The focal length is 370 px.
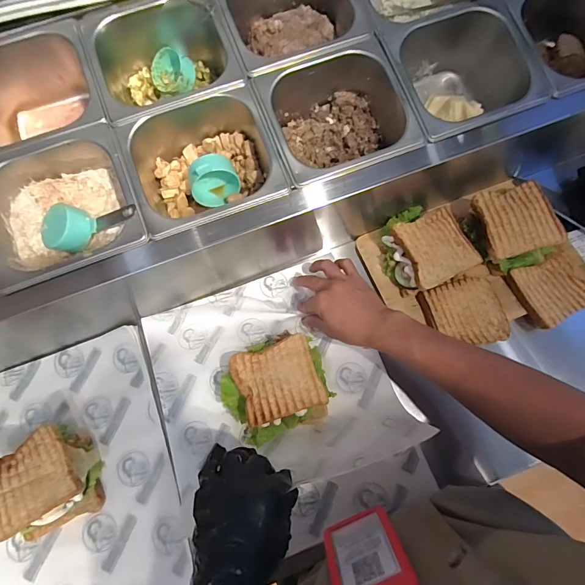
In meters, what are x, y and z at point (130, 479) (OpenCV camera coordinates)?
(-0.210, 0.243, 0.479)

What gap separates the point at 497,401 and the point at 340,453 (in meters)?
0.177

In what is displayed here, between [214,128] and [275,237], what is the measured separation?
6.87 inches

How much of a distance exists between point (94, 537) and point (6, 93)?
59.7 cm

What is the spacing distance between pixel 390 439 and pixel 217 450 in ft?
0.630

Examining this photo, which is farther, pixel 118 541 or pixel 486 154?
pixel 486 154

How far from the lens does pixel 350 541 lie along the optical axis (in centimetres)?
36.1

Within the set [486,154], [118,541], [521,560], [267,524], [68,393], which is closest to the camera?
[521,560]

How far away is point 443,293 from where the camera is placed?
0.522 meters

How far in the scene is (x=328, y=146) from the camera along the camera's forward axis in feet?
1.747

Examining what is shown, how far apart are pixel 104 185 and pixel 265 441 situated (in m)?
0.391

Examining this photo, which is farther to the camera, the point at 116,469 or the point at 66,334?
the point at 66,334

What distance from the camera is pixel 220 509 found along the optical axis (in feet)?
1.087

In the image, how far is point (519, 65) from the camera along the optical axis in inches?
18.84

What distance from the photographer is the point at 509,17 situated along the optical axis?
0.480m

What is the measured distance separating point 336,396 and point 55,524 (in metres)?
0.385

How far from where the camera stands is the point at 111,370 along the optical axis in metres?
0.523

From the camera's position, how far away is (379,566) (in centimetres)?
31.8

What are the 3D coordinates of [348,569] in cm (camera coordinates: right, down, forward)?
(5.0, 24.6, 32.8)

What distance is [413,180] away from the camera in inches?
22.17

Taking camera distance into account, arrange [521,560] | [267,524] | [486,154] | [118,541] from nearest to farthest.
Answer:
[521,560], [267,524], [118,541], [486,154]

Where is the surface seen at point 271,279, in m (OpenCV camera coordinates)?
(-0.032, -0.020, 0.563)

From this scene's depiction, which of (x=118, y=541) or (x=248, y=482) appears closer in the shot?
(x=248, y=482)
